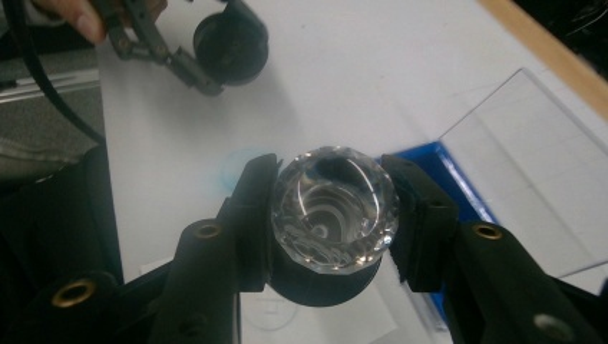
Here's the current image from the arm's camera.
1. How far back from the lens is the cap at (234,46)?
0.22 m
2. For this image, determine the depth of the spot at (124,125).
0.27 m
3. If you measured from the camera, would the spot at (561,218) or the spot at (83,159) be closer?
the spot at (561,218)
